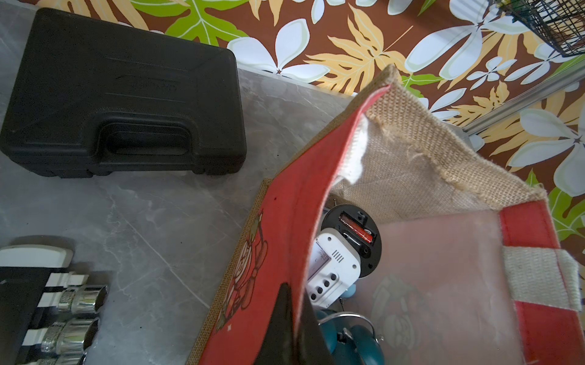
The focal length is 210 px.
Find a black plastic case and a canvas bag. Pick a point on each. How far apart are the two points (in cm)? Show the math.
Black plastic case: pixel (125, 99), depth ~ 23.9 cm
Canvas bag: pixel (470, 294), depth ~ 18.8 cm
Offset in the image plane ~ 40.6 cm
Depth offset = 23.9 - 18.8 = 5.1 cm
Total distance = sqrt(offset in the image plane**2 + depth offset**2) = sqrt(40.6**2 + 5.1**2) = 40.9 cm
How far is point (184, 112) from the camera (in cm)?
26.3
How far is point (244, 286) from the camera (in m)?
0.141
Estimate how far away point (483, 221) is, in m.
0.192
